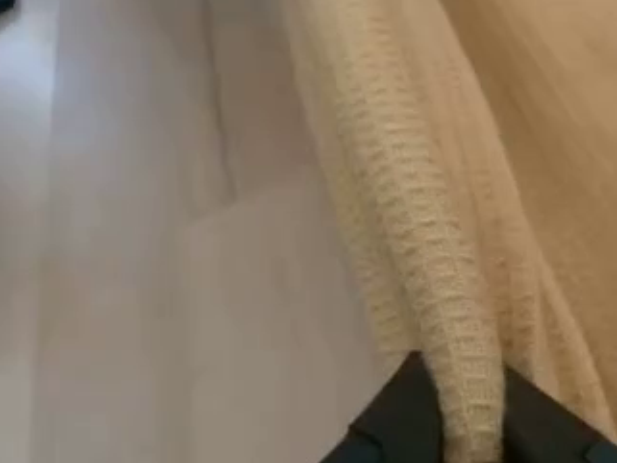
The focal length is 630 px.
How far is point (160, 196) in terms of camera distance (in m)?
0.20

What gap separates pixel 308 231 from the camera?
170 millimetres

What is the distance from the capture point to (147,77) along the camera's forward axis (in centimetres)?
24.1

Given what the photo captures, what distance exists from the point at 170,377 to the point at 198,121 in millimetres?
90

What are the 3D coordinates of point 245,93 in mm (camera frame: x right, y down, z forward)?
(-20, -45, 213)

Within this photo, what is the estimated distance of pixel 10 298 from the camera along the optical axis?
205 mm

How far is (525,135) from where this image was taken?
0.15m

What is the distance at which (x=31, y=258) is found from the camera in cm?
21.1

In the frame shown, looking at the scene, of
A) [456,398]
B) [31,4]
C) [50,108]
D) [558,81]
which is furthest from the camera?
[31,4]

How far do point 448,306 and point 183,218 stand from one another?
0.389 feet

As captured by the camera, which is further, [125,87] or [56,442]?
[125,87]

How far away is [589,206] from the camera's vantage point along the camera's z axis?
0.443 ft

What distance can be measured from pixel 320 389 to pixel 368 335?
0.055ft

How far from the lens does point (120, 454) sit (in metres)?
0.16

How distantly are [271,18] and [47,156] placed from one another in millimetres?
94

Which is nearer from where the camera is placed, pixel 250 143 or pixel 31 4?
pixel 250 143

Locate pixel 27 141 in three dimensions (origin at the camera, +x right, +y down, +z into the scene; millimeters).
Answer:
(-102, -33, 249)

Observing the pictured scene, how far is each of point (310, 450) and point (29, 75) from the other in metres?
0.21

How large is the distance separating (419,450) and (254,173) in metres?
0.13

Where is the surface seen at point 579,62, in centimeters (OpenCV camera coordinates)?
(7.0, -4.4, 15.5)

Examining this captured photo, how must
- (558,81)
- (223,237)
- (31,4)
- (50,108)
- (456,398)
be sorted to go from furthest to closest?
(31,4)
(50,108)
(223,237)
(558,81)
(456,398)

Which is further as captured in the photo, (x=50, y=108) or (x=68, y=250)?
(x=50, y=108)

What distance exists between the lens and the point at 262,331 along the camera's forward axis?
159 millimetres
